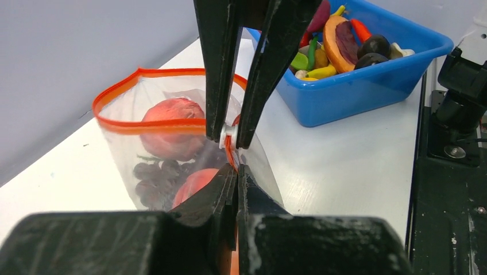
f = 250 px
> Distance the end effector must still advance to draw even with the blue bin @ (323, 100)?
0.251 meters
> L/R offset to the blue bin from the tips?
right: 0.137 meters
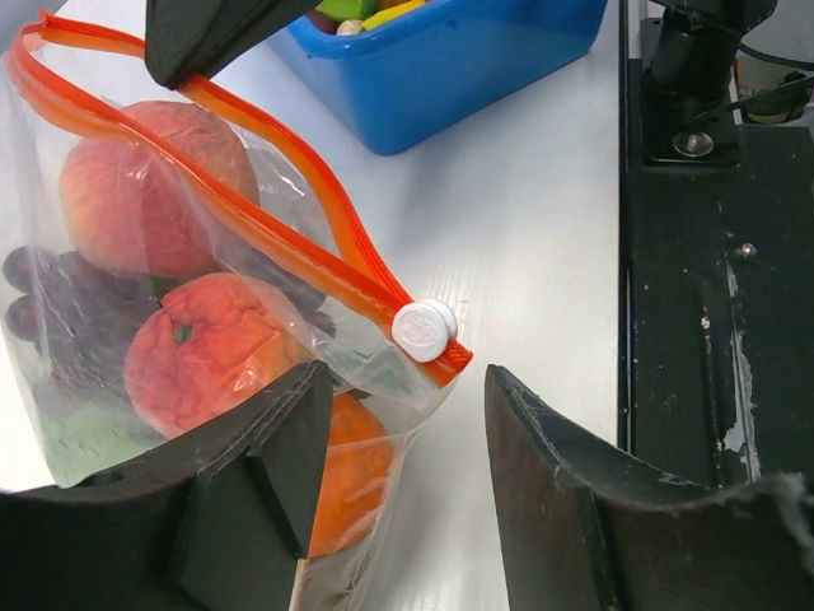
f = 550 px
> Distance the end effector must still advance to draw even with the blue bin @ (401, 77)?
0.307 meters
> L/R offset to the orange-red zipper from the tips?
left: 0.020 meters
